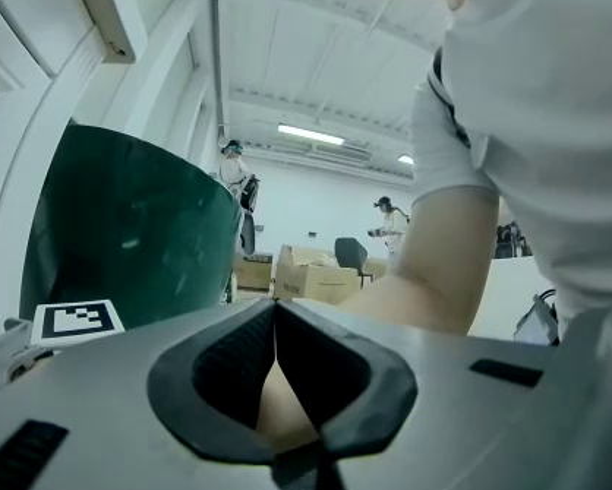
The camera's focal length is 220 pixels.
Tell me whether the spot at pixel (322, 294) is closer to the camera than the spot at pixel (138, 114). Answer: No.
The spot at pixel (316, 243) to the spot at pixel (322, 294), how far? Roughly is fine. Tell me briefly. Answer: Best guess: 2.5 meters.
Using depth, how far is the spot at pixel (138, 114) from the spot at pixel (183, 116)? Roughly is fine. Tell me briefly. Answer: Roughly 1.1 meters in a straight line.
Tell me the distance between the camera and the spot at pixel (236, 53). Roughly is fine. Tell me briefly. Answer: Its depth is about 2.0 meters.
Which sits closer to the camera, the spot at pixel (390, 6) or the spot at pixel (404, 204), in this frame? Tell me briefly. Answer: The spot at pixel (390, 6) is closer to the camera.
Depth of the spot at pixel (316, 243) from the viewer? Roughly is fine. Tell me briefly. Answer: Approximately 4.5 meters.
